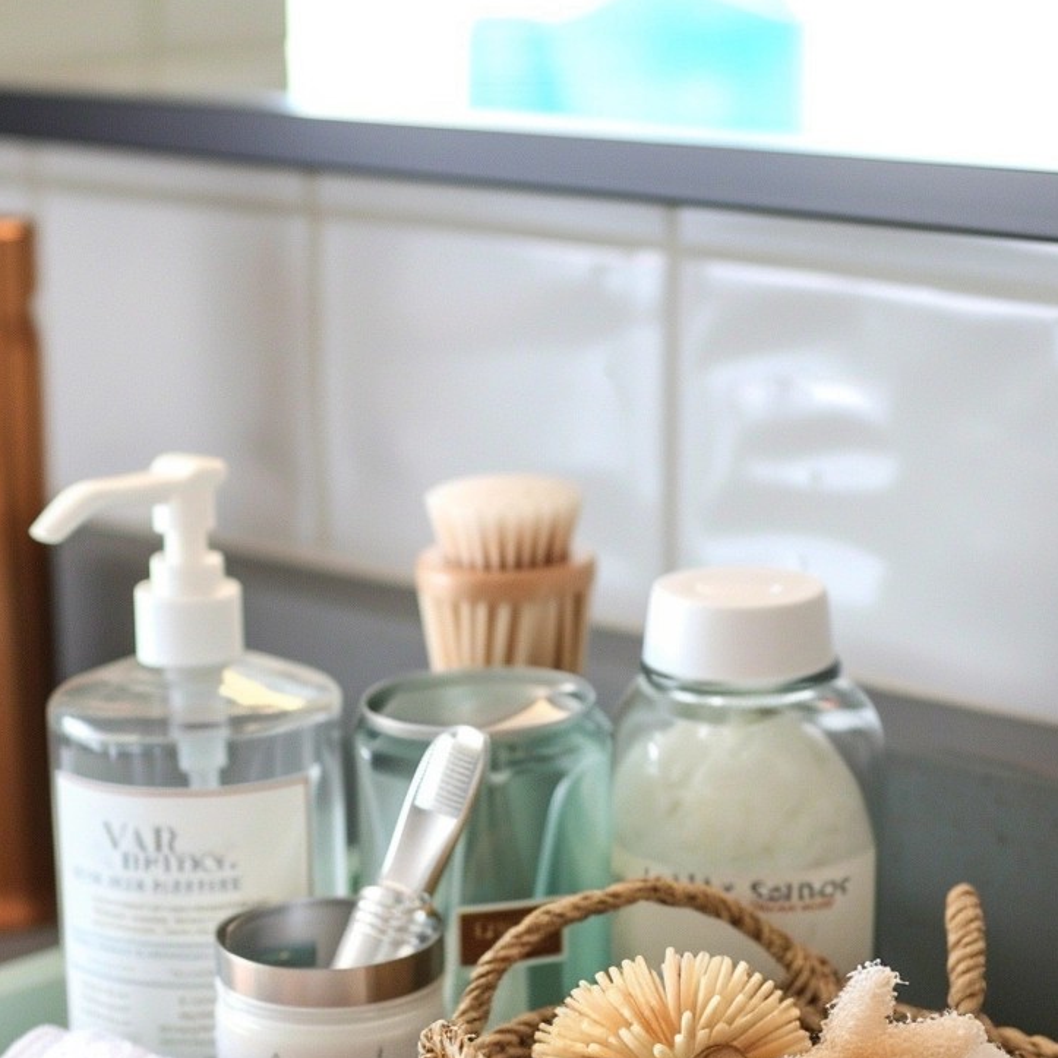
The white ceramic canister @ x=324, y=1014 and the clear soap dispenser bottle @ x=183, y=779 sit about 12.6 centimetres from each other.
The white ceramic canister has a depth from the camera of 96.0 centimetres.
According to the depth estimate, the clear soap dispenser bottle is 105.7 centimetres from the camera.
